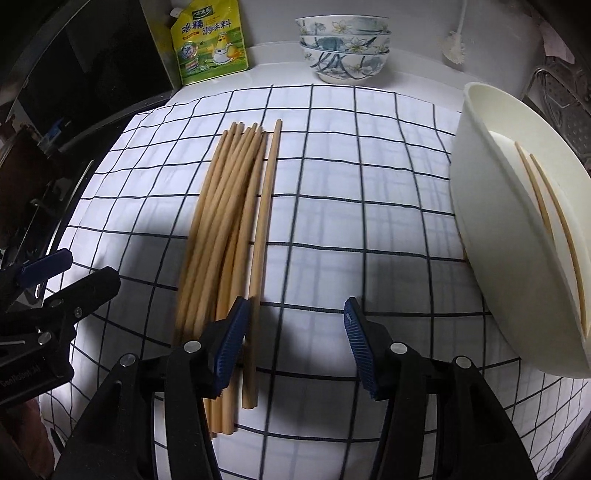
### Please report the distance between the lens and the cream bowl at pixel (491, 236). Use centimeters.
The depth is 9.0 cm.

### i need the depth for the point at (245, 368)
Use centimeters.
I'd estimate 11.1 cm.

### How far is the point at (402, 375) from me, looking through this camera? Use centimeters.
6.1 cm from the camera.

